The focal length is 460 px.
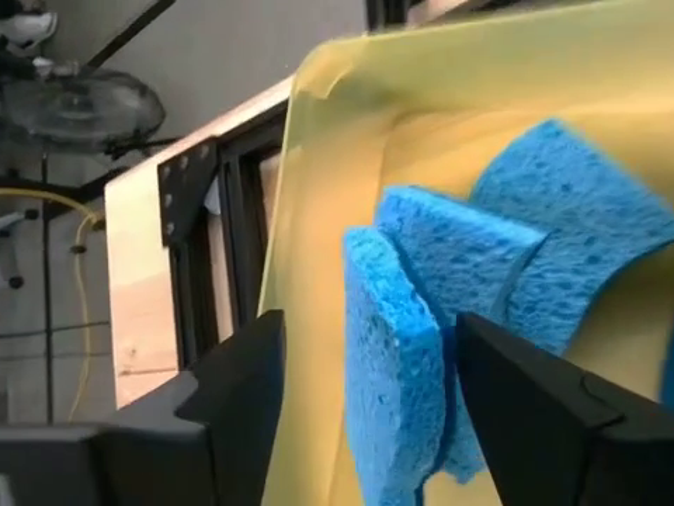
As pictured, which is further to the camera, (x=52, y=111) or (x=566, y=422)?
(x=52, y=111)

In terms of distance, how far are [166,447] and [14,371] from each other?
9.818 feet

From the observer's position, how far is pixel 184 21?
1.738 m

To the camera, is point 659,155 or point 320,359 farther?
point 320,359

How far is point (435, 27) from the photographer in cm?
15.7

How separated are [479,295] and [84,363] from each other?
2196 millimetres

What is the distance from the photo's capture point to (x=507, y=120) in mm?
203

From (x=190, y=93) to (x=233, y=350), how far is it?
177.8 centimetres

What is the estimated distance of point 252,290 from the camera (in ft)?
0.870

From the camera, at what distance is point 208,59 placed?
1.627 meters

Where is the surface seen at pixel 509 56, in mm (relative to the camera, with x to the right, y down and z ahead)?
(66, -75, 174)

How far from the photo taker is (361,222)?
0.243 metres

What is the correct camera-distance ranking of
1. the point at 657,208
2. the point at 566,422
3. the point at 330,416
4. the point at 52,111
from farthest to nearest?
the point at 52,111, the point at 330,416, the point at 657,208, the point at 566,422

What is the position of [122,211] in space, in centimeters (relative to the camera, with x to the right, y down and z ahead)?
(-18.0, -3.5, 38.1)

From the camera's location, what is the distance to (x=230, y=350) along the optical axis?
8.1 centimetres

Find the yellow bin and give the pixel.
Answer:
[333, 155]

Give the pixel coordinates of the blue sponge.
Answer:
(392, 368)

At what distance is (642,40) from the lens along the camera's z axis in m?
0.153

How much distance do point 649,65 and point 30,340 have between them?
9.205 ft
